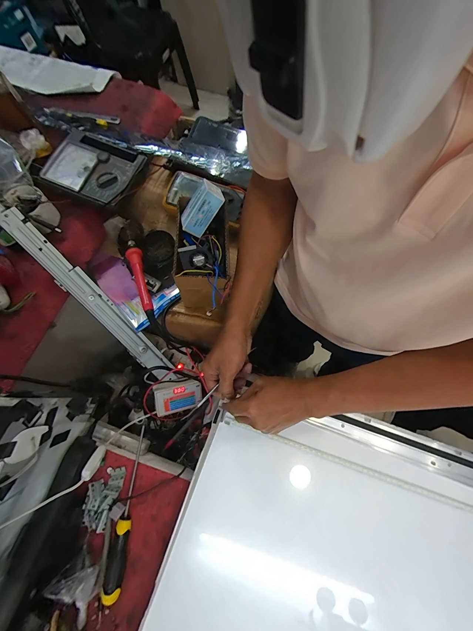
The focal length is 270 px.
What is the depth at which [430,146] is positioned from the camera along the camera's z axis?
0.560 feet

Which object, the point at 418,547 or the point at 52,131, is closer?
the point at 52,131

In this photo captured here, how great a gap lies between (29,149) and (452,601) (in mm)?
2383

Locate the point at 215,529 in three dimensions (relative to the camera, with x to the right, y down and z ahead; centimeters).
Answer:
(-14.3, 144.0, 180.9)

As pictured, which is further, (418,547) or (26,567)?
(418,547)

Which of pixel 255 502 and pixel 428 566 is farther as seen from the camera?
pixel 255 502

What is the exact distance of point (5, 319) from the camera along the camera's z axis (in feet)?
1.393

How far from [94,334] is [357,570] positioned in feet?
7.201

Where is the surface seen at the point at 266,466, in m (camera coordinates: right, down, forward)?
(0.246, 1.242, 2.219)

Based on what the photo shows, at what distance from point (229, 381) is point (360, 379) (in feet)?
0.576

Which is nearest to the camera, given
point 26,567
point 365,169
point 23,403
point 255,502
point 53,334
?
point 365,169

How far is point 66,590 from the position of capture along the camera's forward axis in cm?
38.9

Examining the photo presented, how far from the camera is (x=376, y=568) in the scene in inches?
66.15

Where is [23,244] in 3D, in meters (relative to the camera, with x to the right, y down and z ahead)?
(-0.330, -0.110, 0.417)

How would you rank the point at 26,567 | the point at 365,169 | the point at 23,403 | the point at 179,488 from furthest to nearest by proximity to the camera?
1. the point at 179,488
2. the point at 26,567
3. the point at 23,403
4. the point at 365,169

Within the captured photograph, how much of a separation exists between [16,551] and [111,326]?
1.100 feet

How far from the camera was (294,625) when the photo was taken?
144.5cm

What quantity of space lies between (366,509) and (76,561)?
2.222 m

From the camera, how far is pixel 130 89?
0.584 metres

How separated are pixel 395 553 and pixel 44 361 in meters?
2.291

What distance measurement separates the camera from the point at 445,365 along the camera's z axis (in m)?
0.279

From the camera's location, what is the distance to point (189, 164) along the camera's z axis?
51.8 cm

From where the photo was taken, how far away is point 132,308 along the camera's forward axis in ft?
1.616
